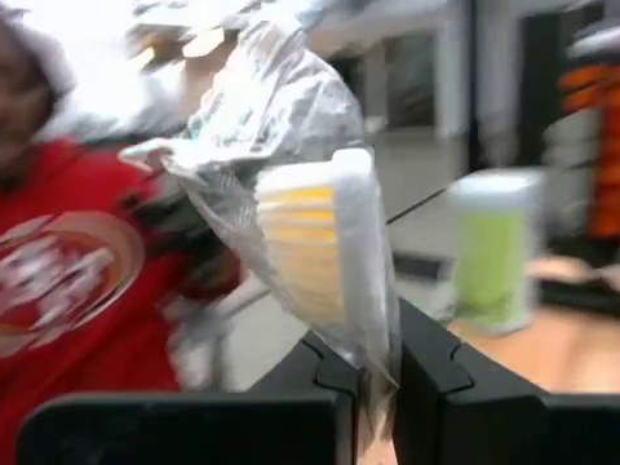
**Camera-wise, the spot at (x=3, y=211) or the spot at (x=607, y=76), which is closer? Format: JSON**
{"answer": "spot at (x=3, y=211)"}

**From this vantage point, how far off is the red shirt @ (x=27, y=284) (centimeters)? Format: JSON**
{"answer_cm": 56.4}

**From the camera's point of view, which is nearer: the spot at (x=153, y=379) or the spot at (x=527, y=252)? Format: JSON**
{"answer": "spot at (x=527, y=252)"}

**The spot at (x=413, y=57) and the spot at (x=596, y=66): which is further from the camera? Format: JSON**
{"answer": "spot at (x=413, y=57)"}

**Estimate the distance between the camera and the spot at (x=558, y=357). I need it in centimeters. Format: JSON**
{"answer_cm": 51.1}

